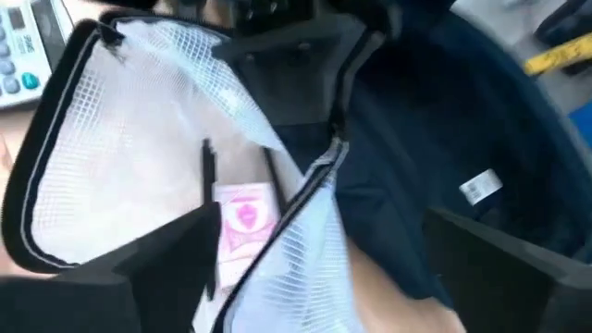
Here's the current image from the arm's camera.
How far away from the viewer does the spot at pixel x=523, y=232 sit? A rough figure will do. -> 38 centimeters
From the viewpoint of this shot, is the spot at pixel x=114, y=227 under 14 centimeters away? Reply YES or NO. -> NO
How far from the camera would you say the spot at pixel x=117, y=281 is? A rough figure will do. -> 5 centimeters
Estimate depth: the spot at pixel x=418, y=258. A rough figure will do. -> 29 centimeters
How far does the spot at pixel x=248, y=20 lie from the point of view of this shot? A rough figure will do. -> 13 centimeters
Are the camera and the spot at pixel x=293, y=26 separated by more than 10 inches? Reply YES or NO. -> NO
